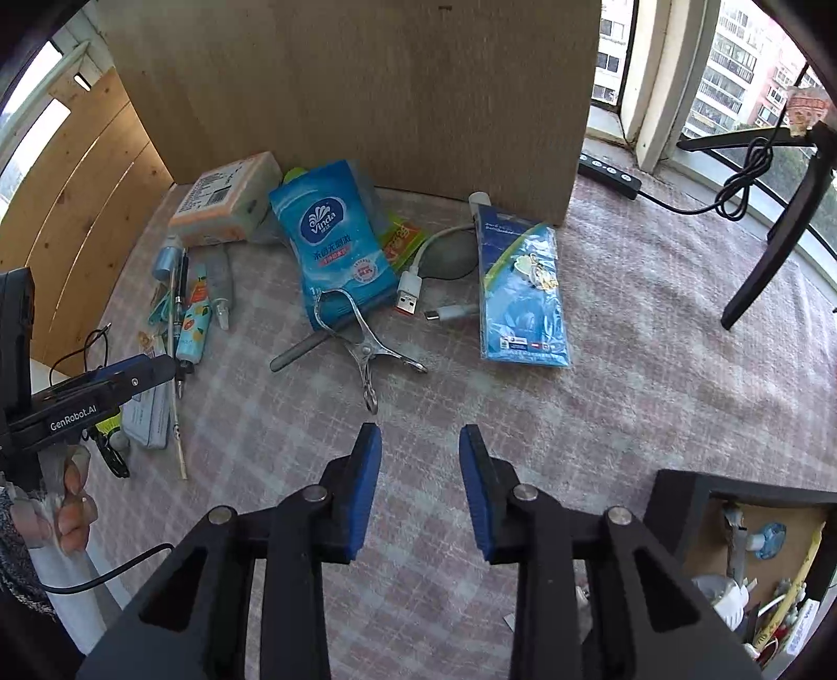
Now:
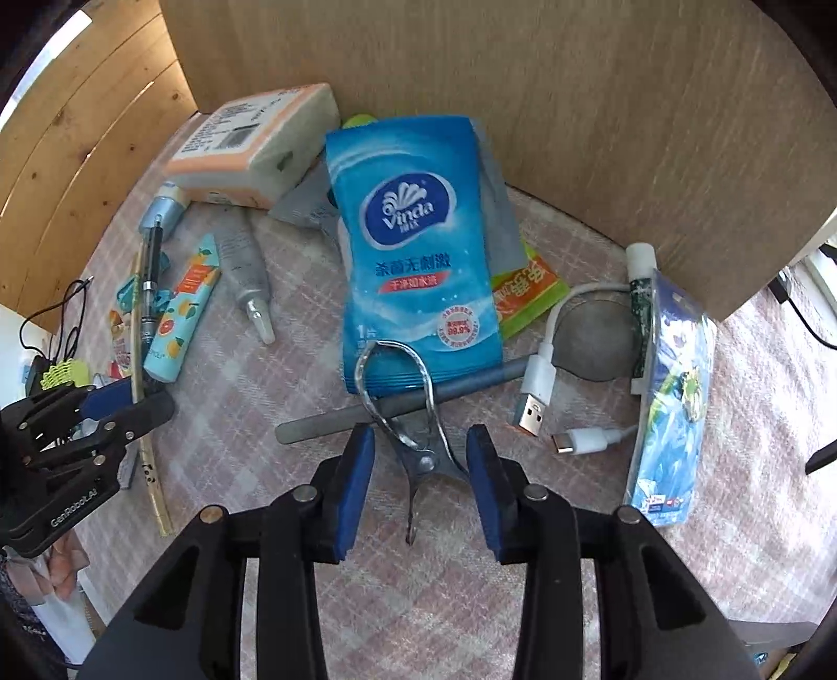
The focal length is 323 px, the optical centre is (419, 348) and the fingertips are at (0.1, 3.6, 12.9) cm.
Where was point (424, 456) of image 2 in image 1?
[364, 347]
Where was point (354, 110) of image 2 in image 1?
[290, 166]
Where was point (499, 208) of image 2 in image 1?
[374, 203]
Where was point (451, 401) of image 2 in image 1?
[372, 311]
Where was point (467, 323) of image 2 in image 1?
[369, 266]
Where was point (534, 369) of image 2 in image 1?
[404, 278]
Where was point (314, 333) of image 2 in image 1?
[285, 303]
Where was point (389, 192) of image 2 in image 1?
[311, 214]
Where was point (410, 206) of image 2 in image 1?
[323, 218]
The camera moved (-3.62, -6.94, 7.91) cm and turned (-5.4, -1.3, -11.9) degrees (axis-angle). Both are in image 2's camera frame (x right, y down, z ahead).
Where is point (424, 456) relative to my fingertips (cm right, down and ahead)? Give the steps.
Match in image 1: (364, 347)
Lens distortion: small
Corrected for the turn = (364, 347) rotated by (5.4, 1.3, 11.9) degrees = (376, 306)
Shift in y = 306 - 456 = -150 px
Pixels from centre = 306 - 348 = -42 px
Depth = (focal length × move down - pixels from centre × move ahead) / shift = (323 × (-6.94) - (-42) × 7.91) / (-150) = (-2241.62 - (-332.22)) / (-150) = -1909.4 / (-150) = 12.7 cm
Right of the camera ≈ 0.2 cm
Down from the camera ≈ 4.4 cm
From the fingertips = (right, down, depth) - fingertips = (0.2, 4.4, 12.7) - (0.1, 3.6, 12.9) = (0.1, 0.8, -0.2) cm
Would closing now pinch that exact spot? yes
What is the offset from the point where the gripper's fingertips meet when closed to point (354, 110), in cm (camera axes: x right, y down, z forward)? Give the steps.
Match in image 1: (290, 166)
Lens distortion: too large to triangulate
Depth ≈ 15.9 cm
Right of the camera ≈ -4.0 cm
Down from the camera ≈ -14.9 cm
From the fingertips = (right, down, depth) - fingertips = (-4.0, -14.9, 15.9) - (0.1, 3.6, 12.9) = (-4.1, -18.5, 3.0) cm
Would closing now pinch that exact spot? no
